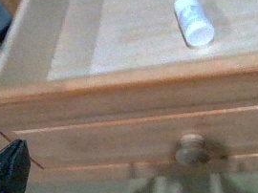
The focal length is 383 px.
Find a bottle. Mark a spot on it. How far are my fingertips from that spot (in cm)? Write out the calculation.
Where the fingertips would meet: at (178, 157), depth ≈ 10.2 cm
Bottle: at (194, 20), depth ≈ 38.0 cm
Ahead = object depth − fingertip depth = 38.0 − 10.2 = 27.8 cm
Right of the fingertips ≈ 4.0 cm
Down from the fingertips ≈ -7.8 cm
Distance = √(ahead² + right² + down²) = √(27.8² + 4.0² + (-7.8)²) = 29.1 cm
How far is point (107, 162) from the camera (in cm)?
33.7
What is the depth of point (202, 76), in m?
0.24
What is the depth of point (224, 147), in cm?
30.2
